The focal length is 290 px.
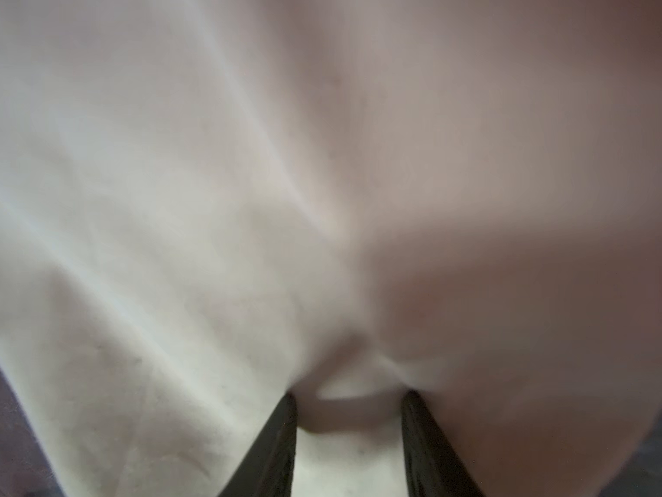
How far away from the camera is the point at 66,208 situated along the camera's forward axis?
0.085m

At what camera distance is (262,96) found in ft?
0.209

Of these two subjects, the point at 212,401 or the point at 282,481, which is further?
the point at 212,401

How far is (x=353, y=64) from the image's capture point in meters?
0.060

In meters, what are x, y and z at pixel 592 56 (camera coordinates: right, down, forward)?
(0.055, -0.038, 0.058)

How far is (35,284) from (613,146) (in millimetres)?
161

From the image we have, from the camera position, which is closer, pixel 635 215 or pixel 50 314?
pixel 635 215

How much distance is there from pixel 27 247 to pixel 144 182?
0.159ft

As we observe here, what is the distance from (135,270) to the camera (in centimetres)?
8.6

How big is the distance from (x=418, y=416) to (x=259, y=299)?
5.4 centimetres

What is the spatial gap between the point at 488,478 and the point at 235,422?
8.3 cm

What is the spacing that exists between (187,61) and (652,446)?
0.136 meters

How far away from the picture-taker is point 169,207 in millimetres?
78

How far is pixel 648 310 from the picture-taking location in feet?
0.205

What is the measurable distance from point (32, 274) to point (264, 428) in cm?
8.6

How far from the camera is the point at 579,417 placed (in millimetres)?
73

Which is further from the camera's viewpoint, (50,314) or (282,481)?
(50,314)

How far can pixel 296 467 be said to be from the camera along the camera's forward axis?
10.5 cm

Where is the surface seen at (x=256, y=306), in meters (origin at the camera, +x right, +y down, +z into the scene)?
(-0.021, 0.016, 0.087)

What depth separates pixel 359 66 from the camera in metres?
0.060

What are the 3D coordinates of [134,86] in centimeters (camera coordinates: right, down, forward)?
(-4.5, -3.5, 7.0)
